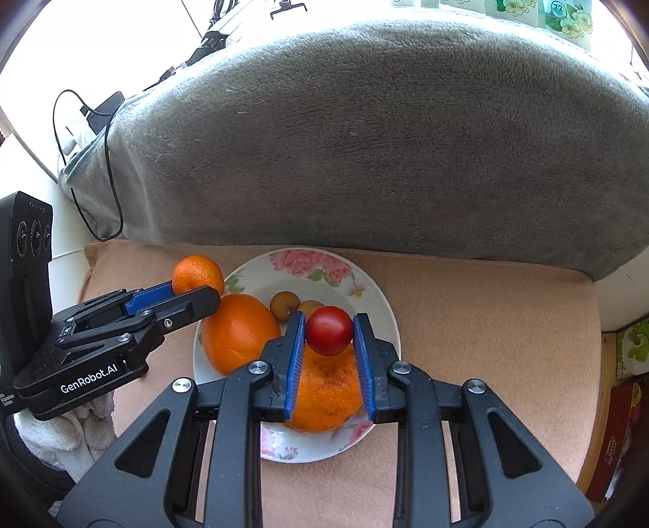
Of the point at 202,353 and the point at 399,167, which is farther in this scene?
the point at 202,353

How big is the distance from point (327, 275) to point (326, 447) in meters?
0.14

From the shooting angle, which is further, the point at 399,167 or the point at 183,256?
the point at 183,256

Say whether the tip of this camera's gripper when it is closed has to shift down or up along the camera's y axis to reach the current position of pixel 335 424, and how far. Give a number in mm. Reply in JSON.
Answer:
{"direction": "down", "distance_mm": 61}

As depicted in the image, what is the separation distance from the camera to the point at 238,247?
10.28 inches

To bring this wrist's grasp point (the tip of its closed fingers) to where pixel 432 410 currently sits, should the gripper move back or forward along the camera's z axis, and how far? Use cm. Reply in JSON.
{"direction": "back", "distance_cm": 7.4}

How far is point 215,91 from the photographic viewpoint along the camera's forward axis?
3.84 inches

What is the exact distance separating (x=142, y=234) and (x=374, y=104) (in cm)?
38.4

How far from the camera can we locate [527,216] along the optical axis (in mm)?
118

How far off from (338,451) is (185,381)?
0.411ft

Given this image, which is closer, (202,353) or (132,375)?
(132,375)

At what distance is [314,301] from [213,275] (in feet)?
0.28

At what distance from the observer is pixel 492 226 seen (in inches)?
5.53

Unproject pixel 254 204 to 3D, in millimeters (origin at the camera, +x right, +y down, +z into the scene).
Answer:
(-53, -38, 176)

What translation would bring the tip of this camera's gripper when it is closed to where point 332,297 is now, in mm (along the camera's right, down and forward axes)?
(4, -2, 76)

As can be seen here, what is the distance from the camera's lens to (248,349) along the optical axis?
6.16 inches

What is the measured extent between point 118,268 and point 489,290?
54.5 cm

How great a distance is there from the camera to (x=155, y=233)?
254 mm

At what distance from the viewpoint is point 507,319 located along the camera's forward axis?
162mm

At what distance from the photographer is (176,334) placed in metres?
0.24

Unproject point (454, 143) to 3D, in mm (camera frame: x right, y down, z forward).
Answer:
(60, -52, 97)

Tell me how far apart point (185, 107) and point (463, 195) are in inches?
6.59

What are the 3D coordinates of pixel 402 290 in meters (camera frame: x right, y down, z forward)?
(0.063, 0.028, 0.199)

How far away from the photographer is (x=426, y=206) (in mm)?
145

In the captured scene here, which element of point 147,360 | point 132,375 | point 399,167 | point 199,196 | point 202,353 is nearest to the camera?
point 132,375

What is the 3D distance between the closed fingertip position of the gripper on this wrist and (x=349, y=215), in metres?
0.08

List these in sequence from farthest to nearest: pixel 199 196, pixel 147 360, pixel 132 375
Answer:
pixel 147 360, pixel 199 196, pixel 132 375
